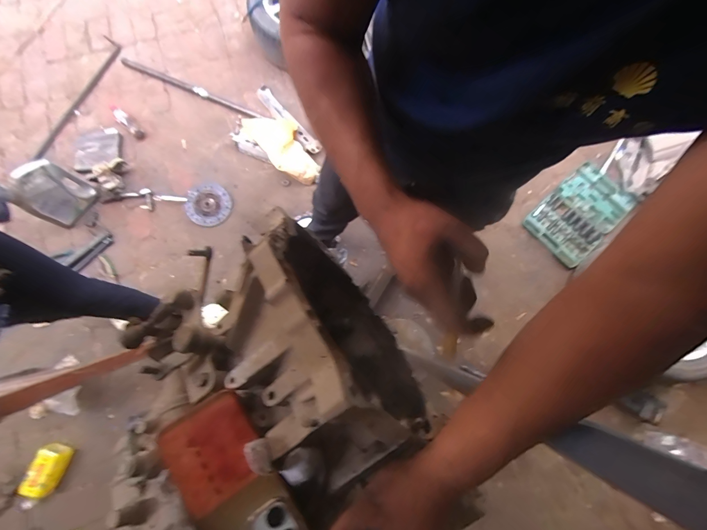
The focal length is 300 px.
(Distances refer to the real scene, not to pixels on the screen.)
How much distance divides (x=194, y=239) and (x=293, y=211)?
46.5 cm

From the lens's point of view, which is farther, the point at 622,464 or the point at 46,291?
the point at 46,291

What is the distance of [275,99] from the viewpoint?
159.4 cm

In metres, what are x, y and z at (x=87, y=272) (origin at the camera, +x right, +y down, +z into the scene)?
(-1.075, 0.029, 1.226)

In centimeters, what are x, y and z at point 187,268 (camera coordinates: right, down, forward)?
(-73.4, 1.5, 134.2)

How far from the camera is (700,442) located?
4.218 feet

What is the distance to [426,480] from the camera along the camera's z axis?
261 millimetres

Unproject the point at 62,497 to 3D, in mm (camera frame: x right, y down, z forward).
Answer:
(-1038, 829, 1084)

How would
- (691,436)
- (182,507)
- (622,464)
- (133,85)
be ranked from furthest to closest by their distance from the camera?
(133,85) > (691,436) > (182,507) > (622,464)

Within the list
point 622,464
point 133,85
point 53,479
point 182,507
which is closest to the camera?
point 622,464

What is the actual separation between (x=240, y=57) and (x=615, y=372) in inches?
82.64

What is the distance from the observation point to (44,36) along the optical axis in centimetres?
159.9

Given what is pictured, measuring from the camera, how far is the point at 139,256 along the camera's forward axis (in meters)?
1.327

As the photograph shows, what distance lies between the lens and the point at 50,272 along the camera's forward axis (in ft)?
2.521

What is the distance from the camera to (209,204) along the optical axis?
139.5cm

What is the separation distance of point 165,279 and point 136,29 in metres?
1.512

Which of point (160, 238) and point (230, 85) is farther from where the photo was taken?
point (230, 85)

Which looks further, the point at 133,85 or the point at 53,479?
the point at 133,85

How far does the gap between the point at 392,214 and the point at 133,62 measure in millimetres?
2079

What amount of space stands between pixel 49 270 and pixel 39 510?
0.965 m

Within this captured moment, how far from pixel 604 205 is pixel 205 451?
1.840m

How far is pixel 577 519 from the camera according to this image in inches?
47.07

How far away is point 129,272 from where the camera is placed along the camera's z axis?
1.298 m
